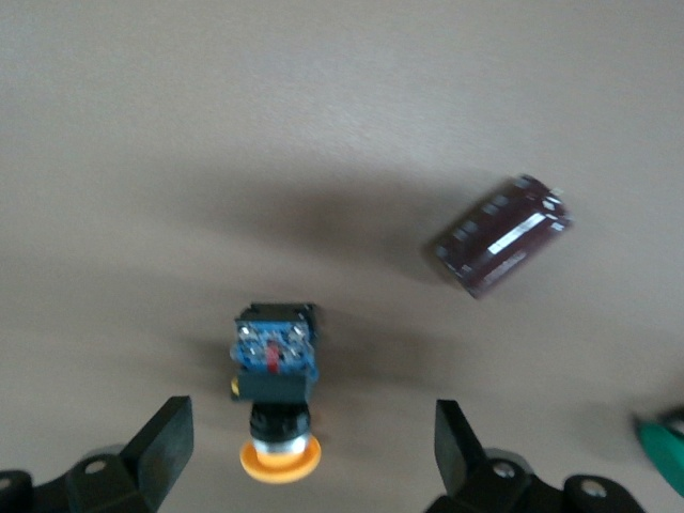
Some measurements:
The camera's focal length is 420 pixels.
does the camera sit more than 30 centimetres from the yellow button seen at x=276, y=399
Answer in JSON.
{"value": false}

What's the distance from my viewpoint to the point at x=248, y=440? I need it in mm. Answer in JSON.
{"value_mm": 226}

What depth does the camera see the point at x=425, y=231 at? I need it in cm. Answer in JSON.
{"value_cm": 19.5}

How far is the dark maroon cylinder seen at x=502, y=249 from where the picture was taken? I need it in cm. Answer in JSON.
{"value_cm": 17.1}

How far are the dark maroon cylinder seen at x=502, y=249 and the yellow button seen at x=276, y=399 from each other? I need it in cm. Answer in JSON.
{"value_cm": 11.8}

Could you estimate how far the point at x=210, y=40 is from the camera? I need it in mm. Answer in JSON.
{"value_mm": 182}

